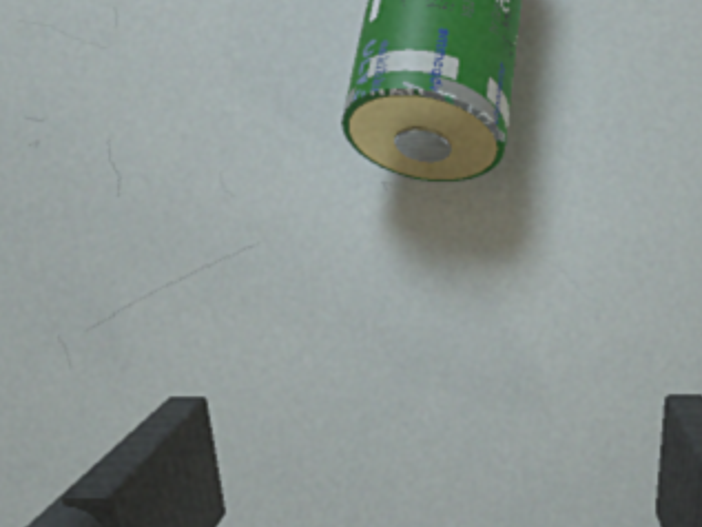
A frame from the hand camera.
Looking at this photo, what's the depth of the battery at (x=441, y=21), in m? Leave out the unit. 0.115
How far from the spot at pixel (x=486, y=231) is the battery at (x=441, y=21), in m? Leave out the unit. 0.043
delta depth the spot at pixel (x=198, y=87) vs the spot at pixel (x=408, y=514), in m? Leave out the unit. 0.060
If I'm looking through this camera, how far away is the spot at pixel (x=375, y=222), in m? Leave out the unit. 0.141
Distance of the spot at pixel (x=658, y=58) from the lens, in m? Leave out the unit. 0.132
